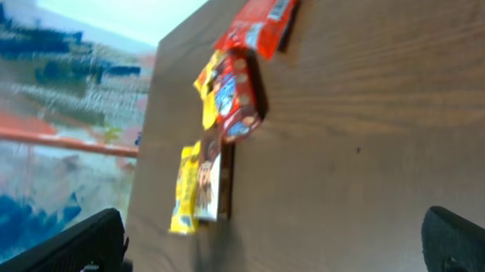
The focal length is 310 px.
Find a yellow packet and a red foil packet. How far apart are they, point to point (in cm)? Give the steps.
Yellow packet: at (183, 223), depth: about 54.0 cm
Red foil packet: at (259, 25), depth: about 45.7 cm
Gap across the image: about 35.0 cm
Depth gap = 54.0 - 45.7 = 8.3 cm
Straight-line distance = sqrt(gap across the image^2 + depth gap^2) = sqrt(35.0^2 + 8.3^2) = 36.0 cm
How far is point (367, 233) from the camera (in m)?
0.29
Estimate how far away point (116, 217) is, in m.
0.09
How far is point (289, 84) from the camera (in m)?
0.43
